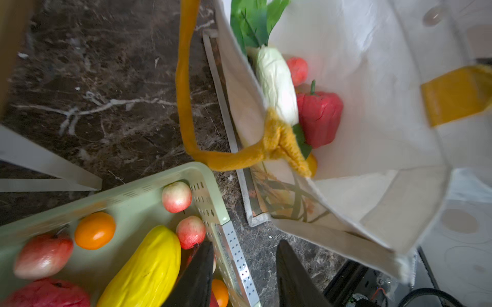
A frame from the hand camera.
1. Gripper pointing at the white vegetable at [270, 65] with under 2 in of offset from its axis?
no
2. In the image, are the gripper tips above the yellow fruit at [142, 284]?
yes
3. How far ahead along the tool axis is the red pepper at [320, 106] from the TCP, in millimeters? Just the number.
158
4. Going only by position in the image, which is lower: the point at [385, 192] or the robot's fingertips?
the robot's fingertips
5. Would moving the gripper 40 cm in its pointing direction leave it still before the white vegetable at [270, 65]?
no
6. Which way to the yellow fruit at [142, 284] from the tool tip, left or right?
left
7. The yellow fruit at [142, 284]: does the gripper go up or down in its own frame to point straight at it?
down
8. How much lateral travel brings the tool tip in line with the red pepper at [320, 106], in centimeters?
right 10.0
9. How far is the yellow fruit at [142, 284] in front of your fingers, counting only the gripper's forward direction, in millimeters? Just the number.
29
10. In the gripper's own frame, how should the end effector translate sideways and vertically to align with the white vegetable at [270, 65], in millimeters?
right 37; up 84
